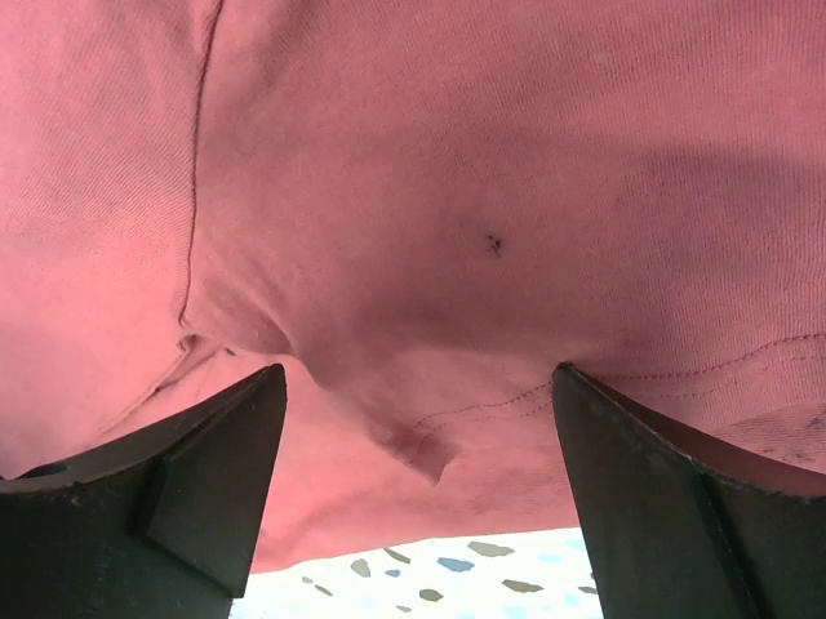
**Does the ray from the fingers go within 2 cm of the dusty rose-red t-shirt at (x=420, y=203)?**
no

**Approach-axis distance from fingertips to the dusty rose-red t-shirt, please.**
2.1 cm forward.

